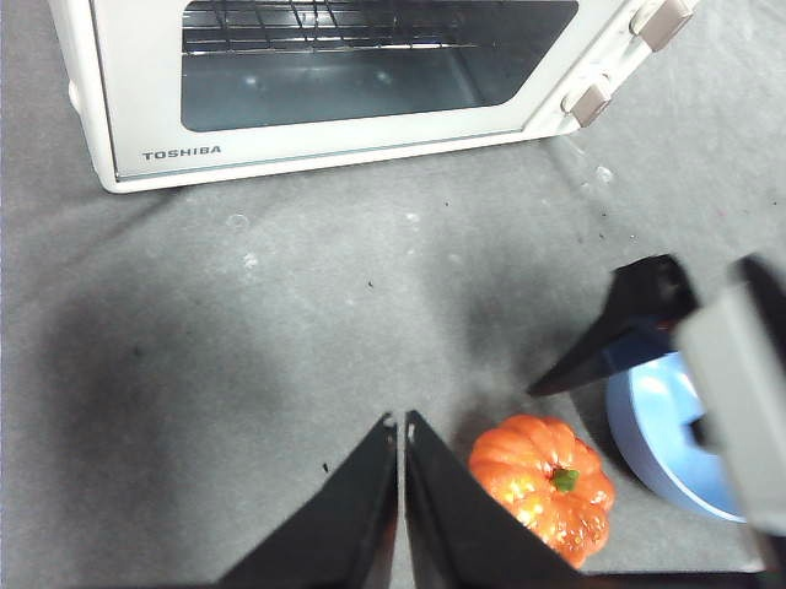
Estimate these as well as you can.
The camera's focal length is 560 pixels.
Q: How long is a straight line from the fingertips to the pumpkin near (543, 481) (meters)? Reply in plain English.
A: Straight-line range from the fingertips to the pumpkin near (543, 481): 0.193 meters.
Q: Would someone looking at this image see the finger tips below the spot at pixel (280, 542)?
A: No.
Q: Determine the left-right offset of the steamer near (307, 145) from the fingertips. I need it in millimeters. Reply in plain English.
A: Lining my fingers up with the steamer near (307, 145) takes a sideways move of 61 millimeters to the left.
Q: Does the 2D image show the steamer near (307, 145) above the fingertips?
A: Yes.
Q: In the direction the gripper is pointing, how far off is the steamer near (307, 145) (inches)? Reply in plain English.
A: Along the gripper's pointing direction, the steamer near (307, 145) lies ahead of the fingertips by 10.2 inches.
